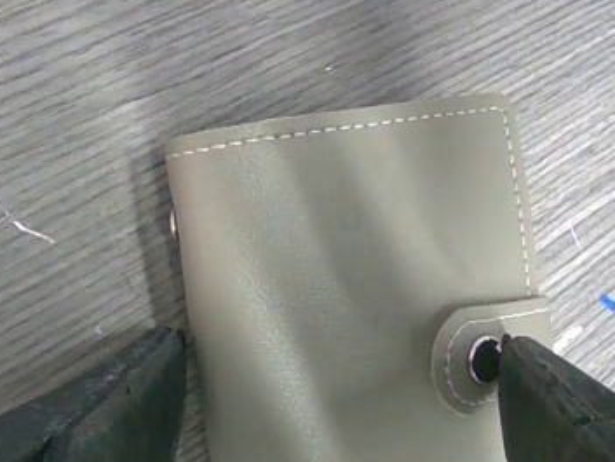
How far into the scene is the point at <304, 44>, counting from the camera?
6.6 inches
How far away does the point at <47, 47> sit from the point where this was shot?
5.7 inches
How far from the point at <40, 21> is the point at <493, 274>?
4.0 inches
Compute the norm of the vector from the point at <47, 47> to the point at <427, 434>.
4.1 inches
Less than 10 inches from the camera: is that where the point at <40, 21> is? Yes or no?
yes
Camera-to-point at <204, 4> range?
6.3 inches
